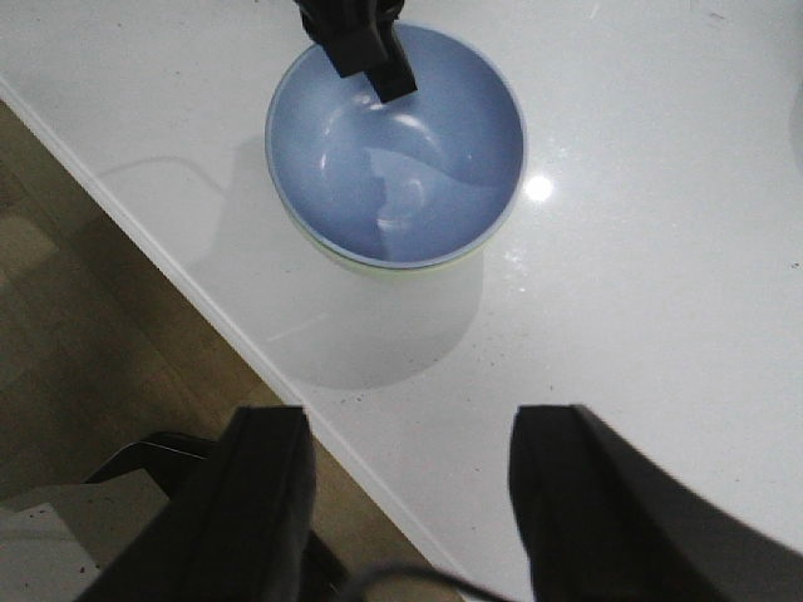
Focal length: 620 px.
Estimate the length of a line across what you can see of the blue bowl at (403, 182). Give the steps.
Actual span ≈ 13.5 cm
Edges: (273, 180), (519, 119)
Span in the image = sqrt((519 - 273)^2 + (180 - 119)^2) = 253 px
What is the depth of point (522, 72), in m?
0.433
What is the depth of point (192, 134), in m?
0.410
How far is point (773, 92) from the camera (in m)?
0.429
